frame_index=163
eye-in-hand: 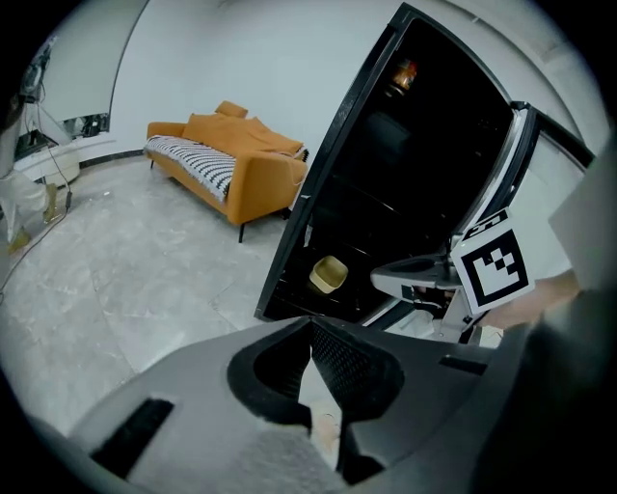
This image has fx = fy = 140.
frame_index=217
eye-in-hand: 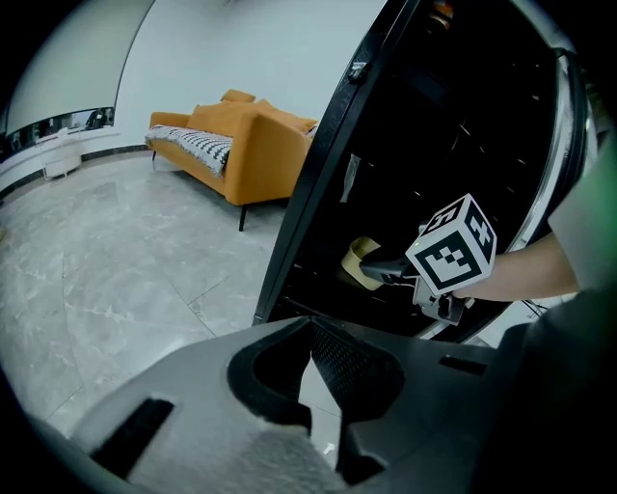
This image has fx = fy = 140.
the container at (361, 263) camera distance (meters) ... 0.260
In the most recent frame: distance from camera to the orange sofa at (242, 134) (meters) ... 0.409
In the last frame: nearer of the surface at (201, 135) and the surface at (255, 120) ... surface at (255, 120)
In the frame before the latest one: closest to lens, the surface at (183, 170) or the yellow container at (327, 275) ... yellow container at (327, 275)
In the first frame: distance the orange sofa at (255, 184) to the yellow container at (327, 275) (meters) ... 0.557
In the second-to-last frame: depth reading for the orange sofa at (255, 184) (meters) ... 0.672
